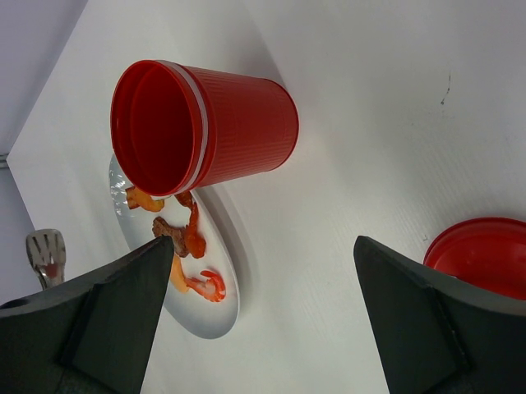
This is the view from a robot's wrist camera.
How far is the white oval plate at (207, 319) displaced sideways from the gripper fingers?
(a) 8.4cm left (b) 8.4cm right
a
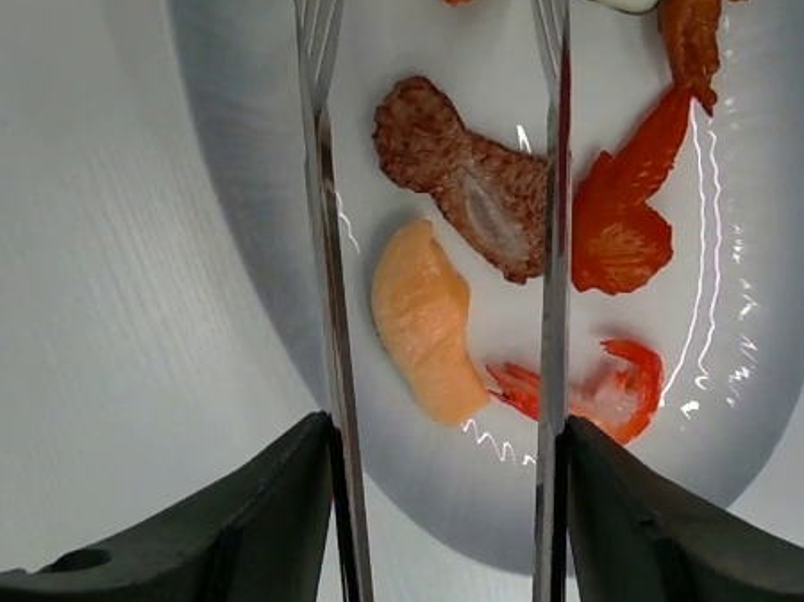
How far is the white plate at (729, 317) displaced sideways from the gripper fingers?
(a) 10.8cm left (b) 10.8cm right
b
